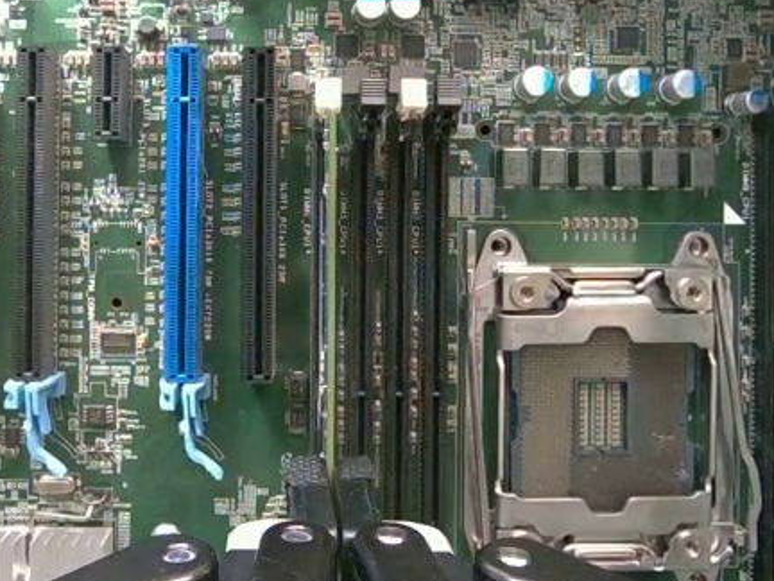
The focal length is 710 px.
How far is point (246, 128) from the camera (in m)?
0.194
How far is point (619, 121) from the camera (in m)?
0.201
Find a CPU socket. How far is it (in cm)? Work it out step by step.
Pixel: (611, 434)
Opposite edges: (464, 411), (737, 416)
Apparent size = sqrt((737 - 464)**2 + (416 - 411)**2) = 273 px
Real size ~ 7.7 cm
Depth = focal length * real size / apparent size = 710 * 7.7 / 273 = 20.0 cm
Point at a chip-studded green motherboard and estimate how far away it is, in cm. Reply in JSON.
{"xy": [595, 180], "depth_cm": 19.7}
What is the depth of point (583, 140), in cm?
20.0
